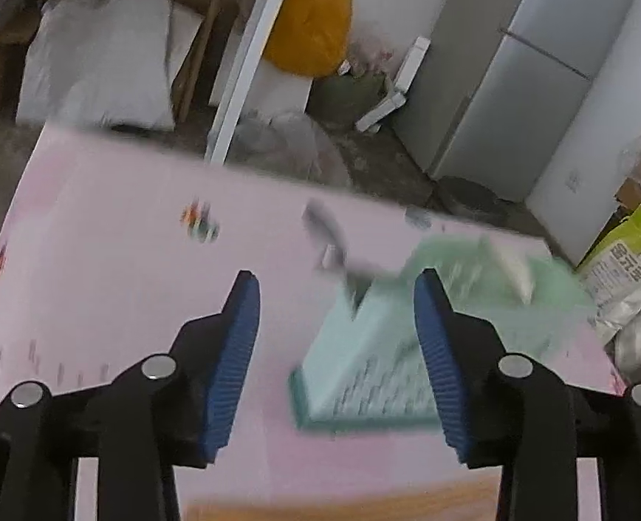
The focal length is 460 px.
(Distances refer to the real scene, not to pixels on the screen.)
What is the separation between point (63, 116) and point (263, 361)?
126.0 cm

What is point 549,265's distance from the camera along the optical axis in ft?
1.036

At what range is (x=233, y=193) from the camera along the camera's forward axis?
19.20 inches

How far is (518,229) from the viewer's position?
192.9 cm

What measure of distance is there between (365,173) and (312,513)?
5.372 feet

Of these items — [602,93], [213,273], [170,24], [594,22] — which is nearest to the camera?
[213,273]

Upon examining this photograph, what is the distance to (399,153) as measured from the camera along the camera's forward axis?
6.928ft

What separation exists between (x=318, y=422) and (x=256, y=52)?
2.529ft

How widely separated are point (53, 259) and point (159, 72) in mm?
1203

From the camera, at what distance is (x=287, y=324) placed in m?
0.376

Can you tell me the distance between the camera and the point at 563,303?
0.271 metres

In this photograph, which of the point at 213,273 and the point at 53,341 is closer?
the point at 53,341

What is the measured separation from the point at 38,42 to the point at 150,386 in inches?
52.20

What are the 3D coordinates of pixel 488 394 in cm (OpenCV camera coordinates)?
(3.0, 2.6, 7.8)

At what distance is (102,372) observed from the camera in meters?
0.272

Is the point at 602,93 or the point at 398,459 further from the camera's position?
the point at 602,93

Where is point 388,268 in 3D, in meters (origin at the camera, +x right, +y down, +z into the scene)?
(0.073, 0.010, 0.494)

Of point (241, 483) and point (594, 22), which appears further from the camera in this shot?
point (594, 22)

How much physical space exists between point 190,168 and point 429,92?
1774 millimetres

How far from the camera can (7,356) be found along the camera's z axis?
24.4 centimetres

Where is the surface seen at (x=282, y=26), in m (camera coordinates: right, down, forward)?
(-0.147, -0.846, 1.493)

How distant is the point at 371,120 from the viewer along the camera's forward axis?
2.071 metres

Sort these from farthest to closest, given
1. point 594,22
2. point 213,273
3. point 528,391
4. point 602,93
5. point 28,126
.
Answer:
point 602,93 → point 594,22 → point 28,126 → point 213,273 → point 528,391
